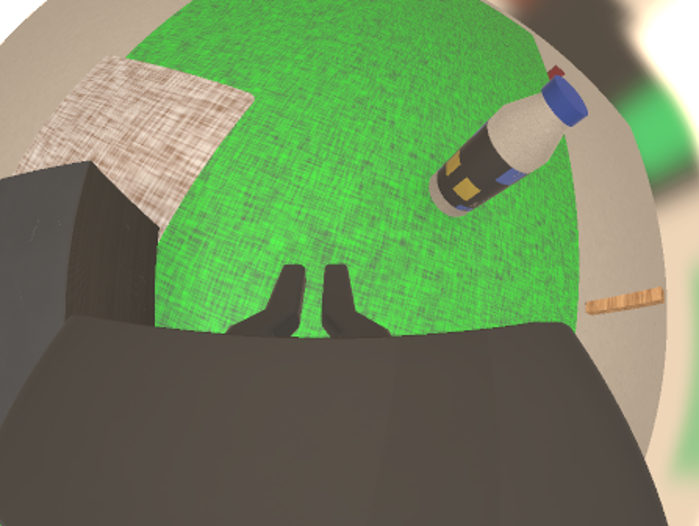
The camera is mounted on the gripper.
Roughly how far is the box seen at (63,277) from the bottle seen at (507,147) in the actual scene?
9.5 in
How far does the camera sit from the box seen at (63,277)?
2.9 in
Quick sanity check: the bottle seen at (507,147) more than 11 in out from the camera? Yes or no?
no
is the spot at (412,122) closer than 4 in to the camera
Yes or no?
no
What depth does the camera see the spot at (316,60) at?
9.8 in
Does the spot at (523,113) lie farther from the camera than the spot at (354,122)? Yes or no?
no
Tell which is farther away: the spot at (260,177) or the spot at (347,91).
the spot at (347,91)
